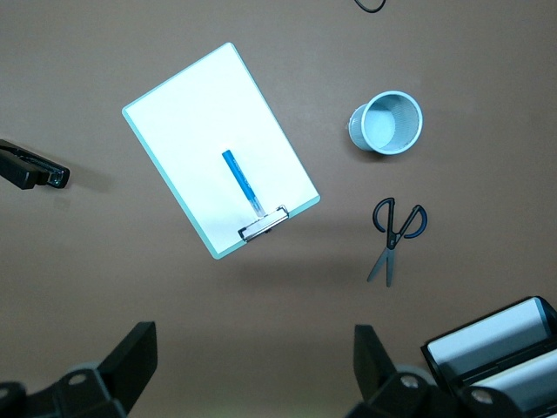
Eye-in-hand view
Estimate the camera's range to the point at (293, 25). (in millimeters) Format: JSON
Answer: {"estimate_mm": 558}
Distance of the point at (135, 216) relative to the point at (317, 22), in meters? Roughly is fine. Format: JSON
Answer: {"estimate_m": 0.46}
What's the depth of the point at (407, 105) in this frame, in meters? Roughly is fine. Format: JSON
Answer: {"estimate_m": 0.50}
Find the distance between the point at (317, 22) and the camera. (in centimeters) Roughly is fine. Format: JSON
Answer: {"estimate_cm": 56}
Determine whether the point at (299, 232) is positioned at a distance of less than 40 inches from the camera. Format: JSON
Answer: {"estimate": true}
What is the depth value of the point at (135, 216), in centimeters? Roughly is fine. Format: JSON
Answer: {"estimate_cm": 60}
